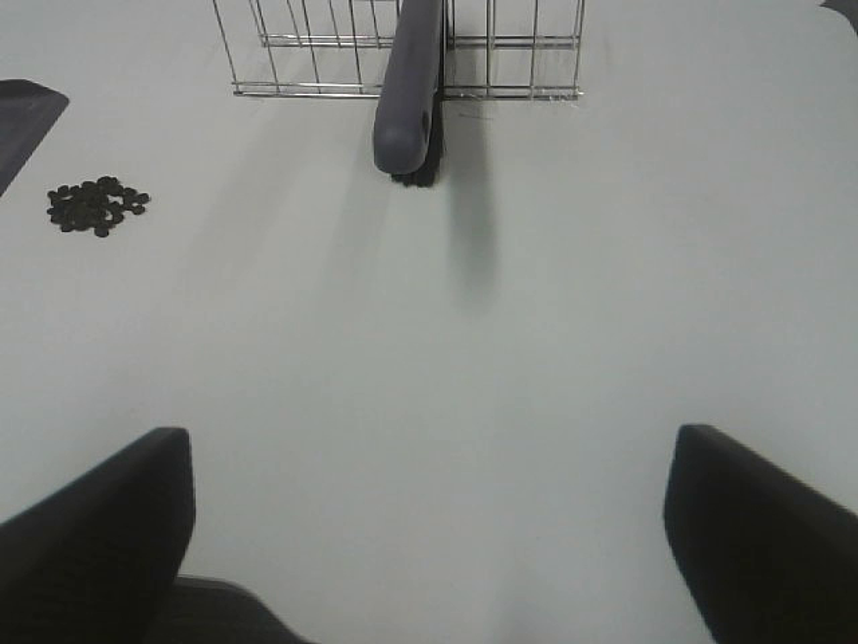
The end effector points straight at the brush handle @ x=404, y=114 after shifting 8 mm to the left and 38 mm up.
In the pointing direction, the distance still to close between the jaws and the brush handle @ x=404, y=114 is 248 mm.
